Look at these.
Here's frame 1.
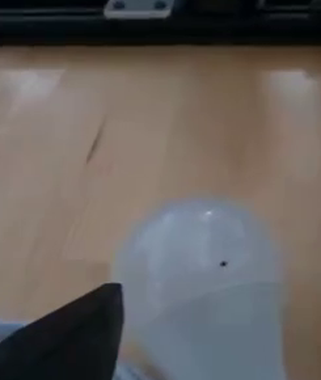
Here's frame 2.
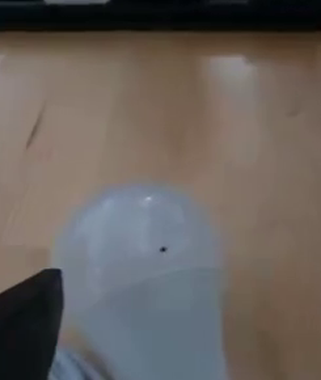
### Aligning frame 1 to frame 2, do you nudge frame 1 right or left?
left

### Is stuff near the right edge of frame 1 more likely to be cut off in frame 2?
no

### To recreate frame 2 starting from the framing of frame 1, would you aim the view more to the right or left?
right

